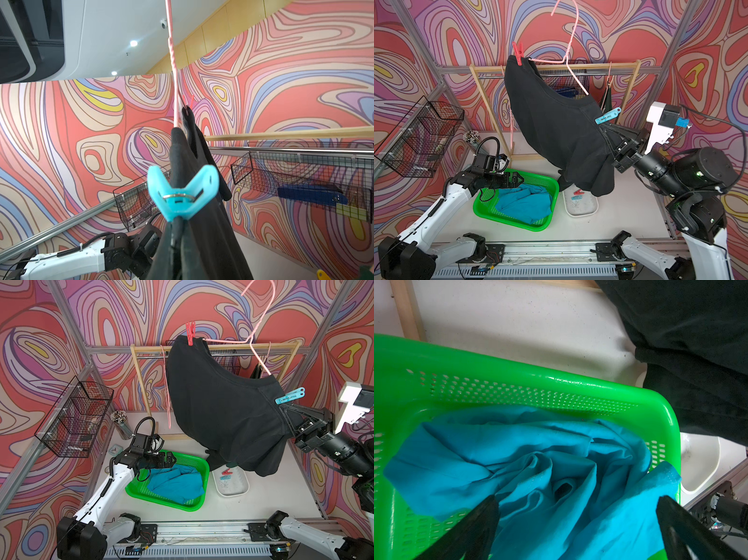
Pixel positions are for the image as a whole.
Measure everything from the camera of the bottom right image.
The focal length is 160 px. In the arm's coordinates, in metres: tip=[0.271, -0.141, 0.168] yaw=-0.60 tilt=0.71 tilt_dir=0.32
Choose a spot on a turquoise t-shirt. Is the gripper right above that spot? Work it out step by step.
Turquoise t-shirt: pixel (518, 459)
Spot straight below the gripper: (543, 474)
Gap right in the image ~ -0.020 m
Gap up in the image ~ 0.011 m
Image right, in the arm's axes = (cos(yaw), sin(yaw)) = (cos(-0.60), sin(-0.60)) = (0.825, -0.565)
Image up, in the arm's axes = (-sin(yaw), cos(yaw)) = (0.565, 0.825)
Move = gap right * image right + gap up * image up = -0.020 * (0.825, -0.565) + 0.011 * (0.565, 0.825) = (-0.010, 0.020) m
New position = tip + move = (0.271, -0.141) + (-0.010, 0.020) = (0.261, -0.121) m
Length of the move = sqrt((-0.010)**2 + 0.020**2) = 0.022 m
Lined up (within 0.02 m)? 0.022 >= 0.02, so no
